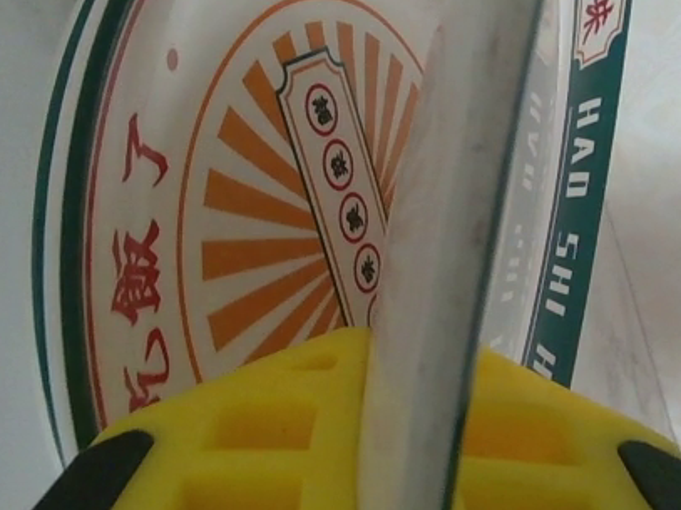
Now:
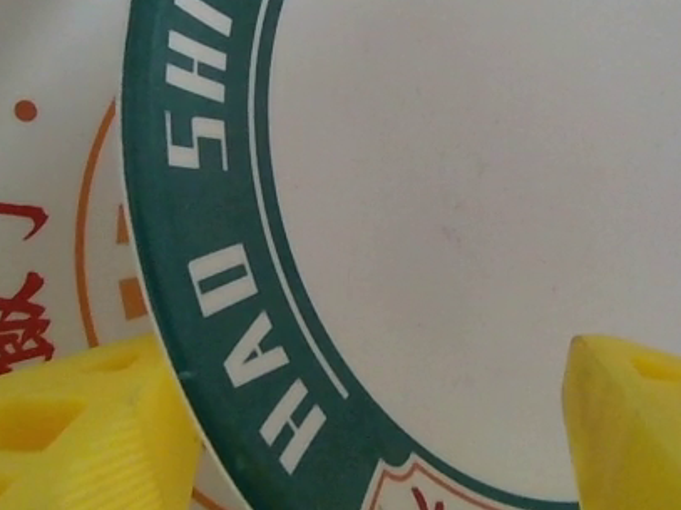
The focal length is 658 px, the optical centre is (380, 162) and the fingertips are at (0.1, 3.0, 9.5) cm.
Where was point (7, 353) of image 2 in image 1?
[136, 298]
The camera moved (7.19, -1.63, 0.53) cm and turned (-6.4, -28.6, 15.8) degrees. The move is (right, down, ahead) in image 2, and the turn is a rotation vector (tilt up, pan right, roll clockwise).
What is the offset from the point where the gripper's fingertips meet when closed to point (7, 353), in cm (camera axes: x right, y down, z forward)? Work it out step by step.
In image 1: (136, 298)
Lens distortion: small
With the camera's turn undone = (136, 298) rotated by (6.4, 28.6, -15.8) degrees = (506, 231)
Parallax in x = 506 - 7 = 499 px
Pixels from centre = 506 - 380 = 126 px
Depth = (focal length * move right - pixels from centre * move ahead) / parallax = (658 * 7.19 - 126 * 0.53) / 499 = (4731.02 - 66.78) / 499 = 4664.24 / 499 = 9.3 cm
Right of the camera = (x - centre x) * depth / focal length = (7 - 380) * 9.3 / 658 = -5.3 cm
Down from the camera = (y - centre y) * depth / focal length = (353 - 162) * 9.3 / 658 = 2.7 cm
From the fingertips = (right, down, depth) - fingertips = (-5.3, 2.7, 9.3) - (0.1, 3.0, 9.5) = (-5.4, -0.3, -0.2) cm
Would the fingertips close on that exact spot? no
